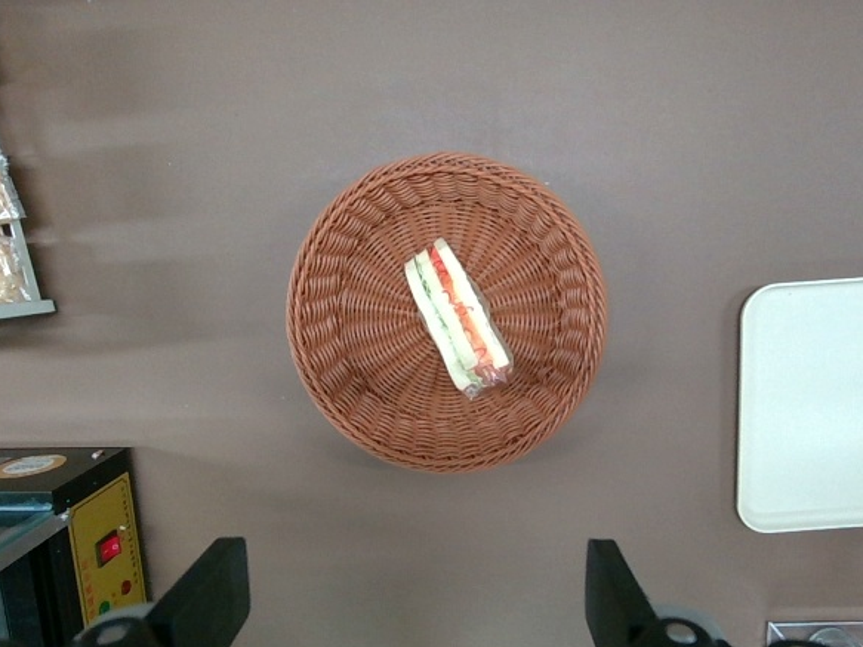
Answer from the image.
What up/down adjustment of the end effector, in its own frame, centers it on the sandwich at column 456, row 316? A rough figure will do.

Shift 38 mm up.

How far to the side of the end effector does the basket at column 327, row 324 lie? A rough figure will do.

119 mm left, approximately.

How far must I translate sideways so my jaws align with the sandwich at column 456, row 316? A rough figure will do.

Probably 8 mm right.

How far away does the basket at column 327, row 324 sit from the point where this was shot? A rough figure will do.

561 mm or so.

